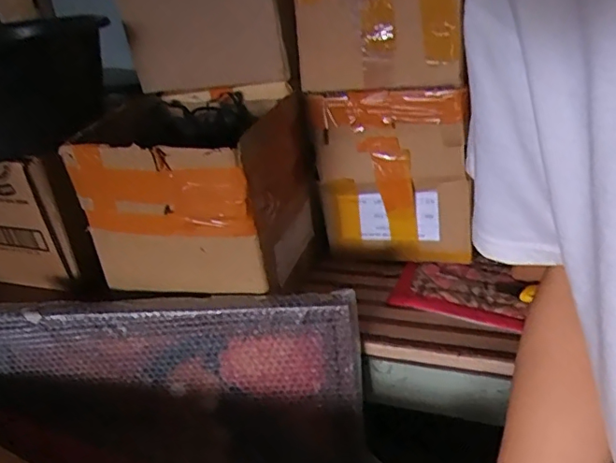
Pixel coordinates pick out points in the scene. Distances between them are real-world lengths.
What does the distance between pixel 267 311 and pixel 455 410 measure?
318 mm

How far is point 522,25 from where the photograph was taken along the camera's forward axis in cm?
25.6

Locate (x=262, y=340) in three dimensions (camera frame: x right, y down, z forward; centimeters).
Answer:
(-6.5, 15.5, 76.1)

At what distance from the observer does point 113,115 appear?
0.882 m

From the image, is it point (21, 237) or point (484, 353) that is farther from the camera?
point (21, 237)

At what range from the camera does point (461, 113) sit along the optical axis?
32.07 inches

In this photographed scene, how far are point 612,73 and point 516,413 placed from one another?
261mm

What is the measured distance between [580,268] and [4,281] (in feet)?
3.326

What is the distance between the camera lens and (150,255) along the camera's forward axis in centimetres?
80.3

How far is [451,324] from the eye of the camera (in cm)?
78.9

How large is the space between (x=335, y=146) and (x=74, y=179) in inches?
15.70

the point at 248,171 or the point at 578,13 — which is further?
the point at 248,171

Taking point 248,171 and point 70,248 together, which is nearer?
point 248,171

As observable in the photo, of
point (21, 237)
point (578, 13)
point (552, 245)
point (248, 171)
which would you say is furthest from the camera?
point (21, 237)

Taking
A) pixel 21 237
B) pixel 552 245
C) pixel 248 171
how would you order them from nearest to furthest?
pixel 552 245
pixel 248 171
pixel 21 237

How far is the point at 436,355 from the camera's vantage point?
2.419 ft

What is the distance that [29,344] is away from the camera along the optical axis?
2.678 feet

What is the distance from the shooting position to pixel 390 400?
84.4 centimetres

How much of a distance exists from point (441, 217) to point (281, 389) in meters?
0.374

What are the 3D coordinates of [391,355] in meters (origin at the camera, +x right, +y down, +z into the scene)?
(0.118, 0.176, 0.763)

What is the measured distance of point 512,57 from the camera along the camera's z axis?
0.959 feet

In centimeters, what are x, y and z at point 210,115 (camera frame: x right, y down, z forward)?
(-16.3, -19.4, 89.9)

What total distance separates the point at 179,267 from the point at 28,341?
25.9 centimetres
